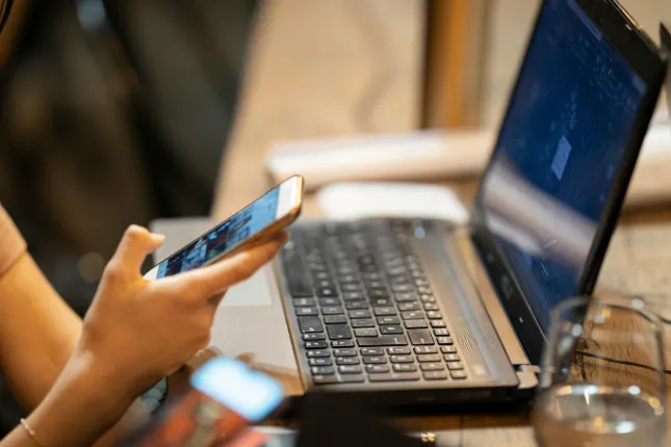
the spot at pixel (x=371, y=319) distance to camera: 1.91 m.
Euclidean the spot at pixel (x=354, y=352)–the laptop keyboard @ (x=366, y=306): 0.13 m.
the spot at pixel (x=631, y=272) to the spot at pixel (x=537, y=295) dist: 0.28 m.
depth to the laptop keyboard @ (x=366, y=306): 1.95 m.
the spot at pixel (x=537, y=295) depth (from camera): 1.90 m.
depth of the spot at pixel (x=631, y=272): 2.14 m.
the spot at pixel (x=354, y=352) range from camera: 1.83 m.
